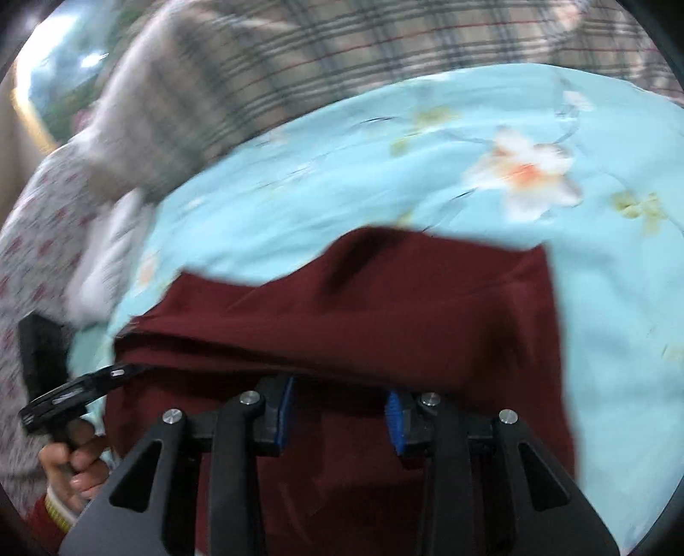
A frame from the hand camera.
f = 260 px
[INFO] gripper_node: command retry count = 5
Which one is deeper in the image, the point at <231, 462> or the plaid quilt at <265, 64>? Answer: plaid quilt at <265, 64>
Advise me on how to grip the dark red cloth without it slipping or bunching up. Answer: Pinch a single edge or fold firmly between the jaws and lift slowly so the rest of the fabric hangs freely.
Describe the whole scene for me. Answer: A dark red piece of fabric is spread in folds on a light blue sheet printed with flowers, with plaid fabric behind it. Black gripper jaws with blue inner pads reach in from the bottom, and a hand at the left holds another black gripping tool near the cloth's edge.
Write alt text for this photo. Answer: A folded maroon cloth lies on a light blue floral sheet, with black gripper jaws in the foreground and a hand holding another black gripper at the left.
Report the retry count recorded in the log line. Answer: The recorded retry count is 5.
